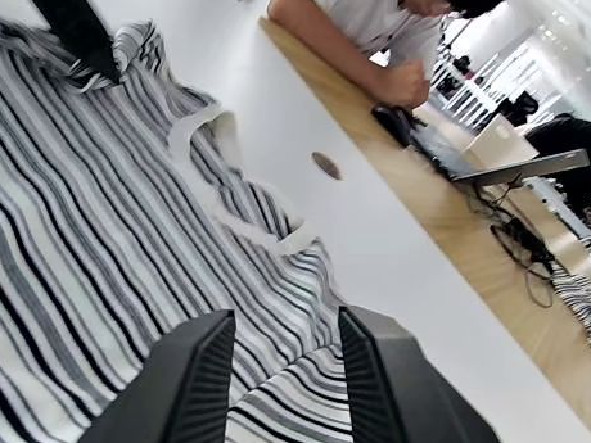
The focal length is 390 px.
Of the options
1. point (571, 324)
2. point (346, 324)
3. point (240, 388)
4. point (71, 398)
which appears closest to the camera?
point (346, 324)

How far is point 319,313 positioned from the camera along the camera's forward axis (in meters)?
0.258

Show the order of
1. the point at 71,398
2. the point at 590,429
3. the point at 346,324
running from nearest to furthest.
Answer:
the point at 346,324
the point at 71,398
the point at 590,429

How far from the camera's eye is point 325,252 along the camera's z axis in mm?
304

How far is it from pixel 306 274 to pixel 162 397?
8.57 inches

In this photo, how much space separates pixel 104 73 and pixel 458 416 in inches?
10.61

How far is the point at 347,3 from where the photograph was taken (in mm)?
827

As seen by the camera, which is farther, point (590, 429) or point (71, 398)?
point (590, 429)

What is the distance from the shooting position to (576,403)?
40.4 centimetres

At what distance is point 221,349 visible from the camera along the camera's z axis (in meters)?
0.084

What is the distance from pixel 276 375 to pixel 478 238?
19.54 inches

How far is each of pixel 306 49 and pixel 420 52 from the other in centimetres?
36.8

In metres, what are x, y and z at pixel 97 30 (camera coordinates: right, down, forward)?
(-0.112, -0.107, 0.240)

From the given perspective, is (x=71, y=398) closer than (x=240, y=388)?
Yes

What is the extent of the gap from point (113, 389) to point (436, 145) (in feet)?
2.529

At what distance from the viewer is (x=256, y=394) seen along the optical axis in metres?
0.186

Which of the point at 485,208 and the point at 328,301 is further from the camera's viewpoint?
the point at 485,208

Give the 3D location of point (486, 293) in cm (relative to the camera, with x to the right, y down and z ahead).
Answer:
(23.7, 8.9, 47.3)

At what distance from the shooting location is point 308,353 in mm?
228

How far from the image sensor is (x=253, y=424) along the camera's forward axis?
174 millimetres

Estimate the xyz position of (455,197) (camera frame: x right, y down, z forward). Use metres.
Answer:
(0.273, -0.040, 0.670)

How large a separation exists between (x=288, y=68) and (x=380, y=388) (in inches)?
21.93

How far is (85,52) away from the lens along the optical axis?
241 mm
